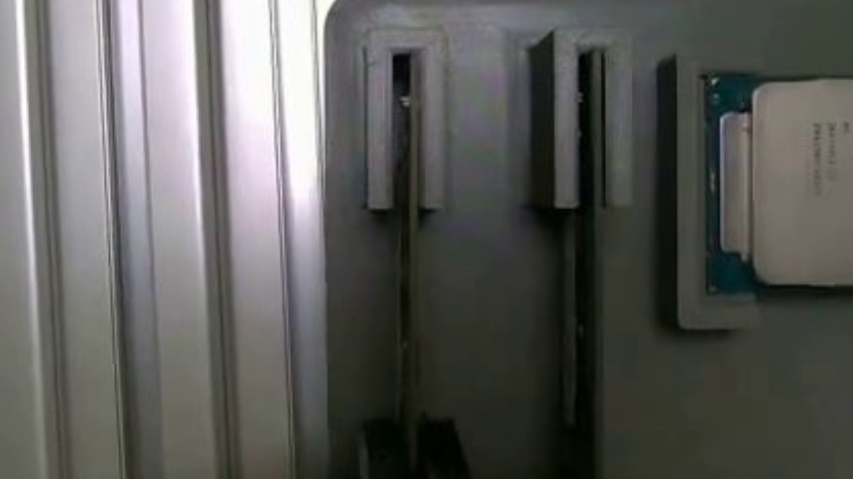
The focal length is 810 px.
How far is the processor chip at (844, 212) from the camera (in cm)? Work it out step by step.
Actual size ≈ 4.1 cm
Edges: (844, 80), (844, 285)
Size in the image = 285 - 80 = 205 px
Depth = focal length × actual size / size in the image = 810 × 4.1 / 205 = 16.2 cm
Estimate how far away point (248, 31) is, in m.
0.184
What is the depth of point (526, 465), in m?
0.174
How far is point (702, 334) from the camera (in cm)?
17.4
